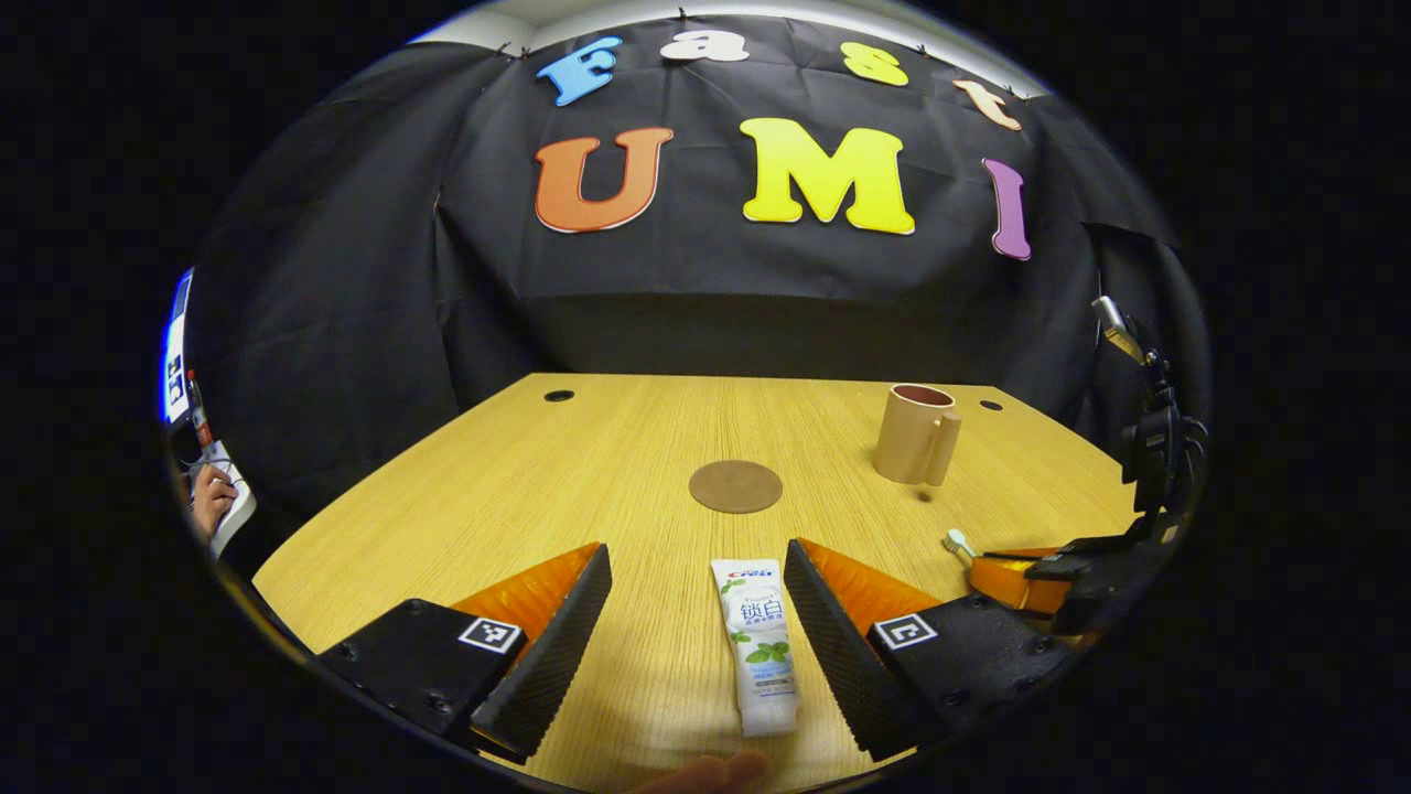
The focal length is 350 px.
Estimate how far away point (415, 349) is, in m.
0.532
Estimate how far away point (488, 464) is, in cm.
33.5
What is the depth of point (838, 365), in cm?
64.1
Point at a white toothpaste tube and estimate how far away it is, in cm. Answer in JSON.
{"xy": [757, 645], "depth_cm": 14.9}
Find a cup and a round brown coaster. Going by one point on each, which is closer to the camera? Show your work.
Cup: at (917, 433), depth ≈ 29.0 cm
Round brown coaster: at (735, 486), depth ≈ 32.0 cm
Depths: 29.0 < 32.0
Closer: cup
